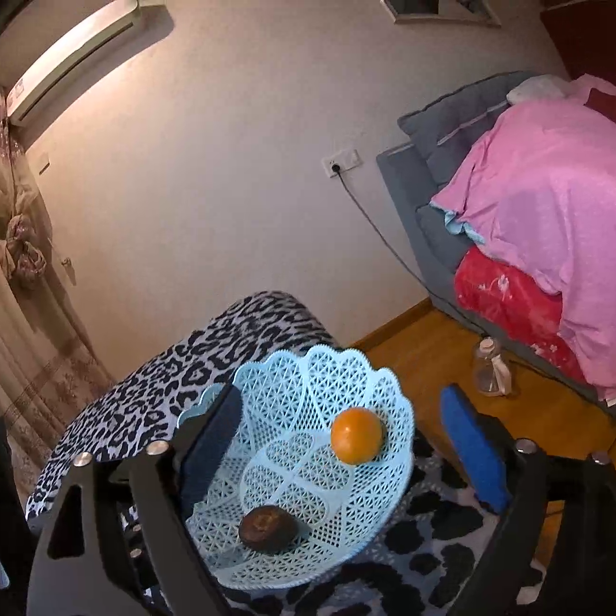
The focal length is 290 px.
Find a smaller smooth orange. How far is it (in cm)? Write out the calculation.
Location: (356, 429)
Opposite edges: (330, 436), (384, 436)
Size in the image = 384 - 330 = 54 px
Physical size ≈ 3.8 cm
Distance = focal length * physical size / size in the image = 290 * 3.8 / 54 = 20.4 cm
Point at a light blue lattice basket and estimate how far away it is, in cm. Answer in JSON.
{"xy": [280, 458], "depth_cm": 23.3}
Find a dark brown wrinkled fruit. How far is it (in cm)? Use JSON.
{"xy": [267, 529], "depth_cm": 15.2}
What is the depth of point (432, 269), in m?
1.352
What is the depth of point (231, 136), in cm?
104.5
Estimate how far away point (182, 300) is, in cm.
119.3
